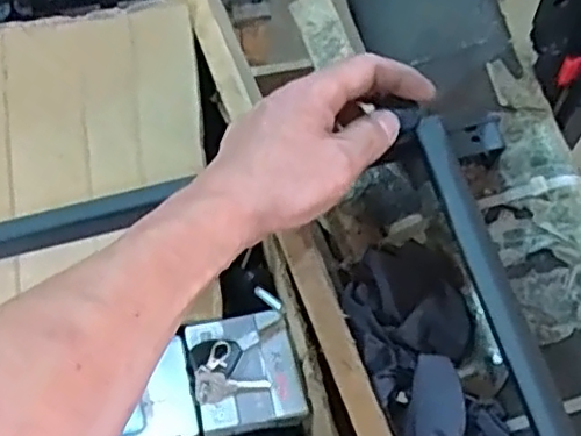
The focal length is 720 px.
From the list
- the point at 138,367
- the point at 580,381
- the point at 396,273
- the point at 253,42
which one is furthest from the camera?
the point at 253,42

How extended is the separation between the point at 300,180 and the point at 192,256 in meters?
0.077

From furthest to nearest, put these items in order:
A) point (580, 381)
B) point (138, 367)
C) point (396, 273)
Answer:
point (396, 273), point (580, 381), point (138, 367)

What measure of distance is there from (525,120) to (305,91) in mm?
196

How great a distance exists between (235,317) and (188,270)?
18.2 cm

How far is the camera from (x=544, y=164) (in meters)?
0.533

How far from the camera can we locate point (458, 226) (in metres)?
0.468

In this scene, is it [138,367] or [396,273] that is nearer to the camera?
[138,367]

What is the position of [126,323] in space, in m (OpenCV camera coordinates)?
(-0.079, 0.051, 0.336)

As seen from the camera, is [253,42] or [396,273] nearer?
[396,273]

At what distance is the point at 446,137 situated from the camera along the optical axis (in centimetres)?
49.7

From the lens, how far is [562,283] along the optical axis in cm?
49.1

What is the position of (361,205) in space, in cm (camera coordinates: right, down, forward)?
(5.3, -0.9, 55.2)

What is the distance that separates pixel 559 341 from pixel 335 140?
0.200m

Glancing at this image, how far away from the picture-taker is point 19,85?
22.54 inches

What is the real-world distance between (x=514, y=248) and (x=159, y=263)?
0.857 ft

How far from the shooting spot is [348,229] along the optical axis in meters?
0.559

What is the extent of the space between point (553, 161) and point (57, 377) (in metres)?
0.386

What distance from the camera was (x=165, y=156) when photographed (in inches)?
22.13

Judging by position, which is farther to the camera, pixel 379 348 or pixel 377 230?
pixel 377 230

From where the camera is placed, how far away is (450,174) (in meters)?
0.485

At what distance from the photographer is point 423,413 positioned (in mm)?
457

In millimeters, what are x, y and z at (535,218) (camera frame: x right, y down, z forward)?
(165, 1, 511)
